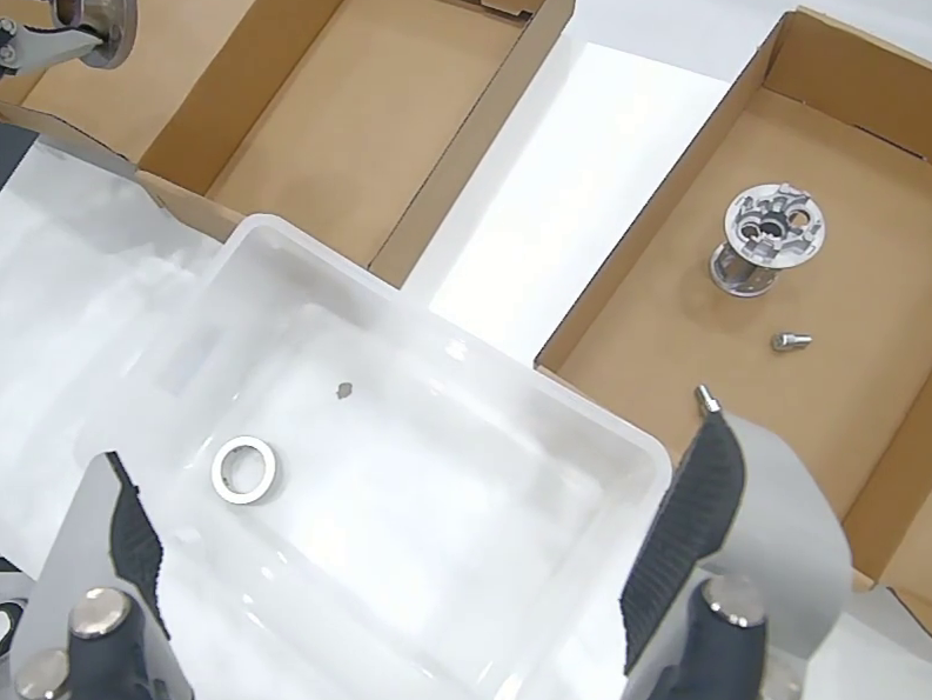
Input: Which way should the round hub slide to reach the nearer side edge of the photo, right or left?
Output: right
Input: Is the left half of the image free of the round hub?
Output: yes
